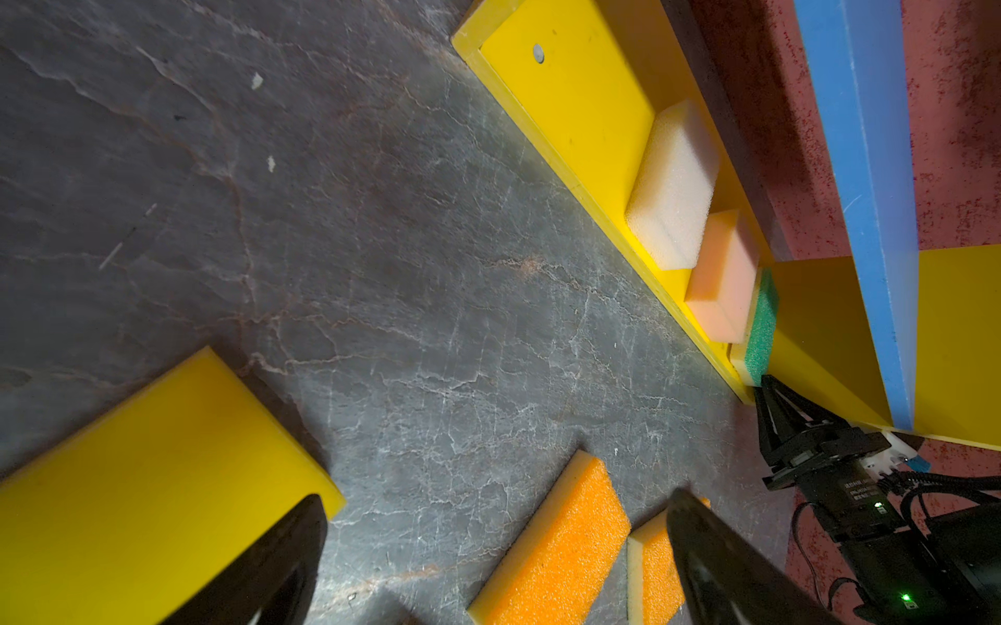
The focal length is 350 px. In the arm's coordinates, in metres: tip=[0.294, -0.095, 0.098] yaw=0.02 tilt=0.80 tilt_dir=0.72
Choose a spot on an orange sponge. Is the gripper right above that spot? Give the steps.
Orange sponge: pixel (544, 587)
Going straight down, the gripper lands at: (372, 429)
Gap right in the picture ≈ 0.093 m
Gap up in the picture ≈ -0.098 m
Picture right, in the arm's axes = (cos(yaw), sin(yaw)) = (cos(0.02), sin(0.02)) = (1.000, 0.020)
Picture up, in the arm's axes = (-sin(yaw), cos(yaw)) = (-0.020, 1.000)
Move = gap right * picture right + gap up * picture up = 0.093 * (1.000, 0.020) + (-0.098) * (-0.020, 1.000) = (0.095, -0.096) m
Goal = tip + move = (0.294, -0.095) + (0.095, -0.096) = (0.389, -0.191) m
Length of the move = sqrt(0.095^2 + (-0.096)^2) = 0.135 m
Lined up (within 0.02 m)? 0.135 >= 0.02, so no
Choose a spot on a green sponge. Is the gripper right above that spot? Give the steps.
Green sponge: pixel (752, 352)
Going straight down, the gripper lands at: (372, 429)
Gap right in the picture ≈ 0.405 m
Gap up in the picture ≈ 0.011 m
Picture right, in the arm's axes = (cos(yaw), sin(yaw)) = (cos(0.02), sin(0.02)) = (1.000, 0.020)
Picture up, in the arm's axes = (-sin(yaw), cos(yaw)) = (-0.020, 1.000)
Move = gap right * picture right + gap up * picture up = 0.405 * (1.000, 0.020) + 0.011 * (-0.020, 1.000) = (0.405, 0.019) m
Goal = tip + move = (0.294, -0.095) + (0.405, 0.019) = (0.699, -0.076) m
Length of the move = sqrt(0.405^2 + 0.019^2) = 0.405 m
Lined up (within 0.02 m)? 0.405 >= 0.02, so no
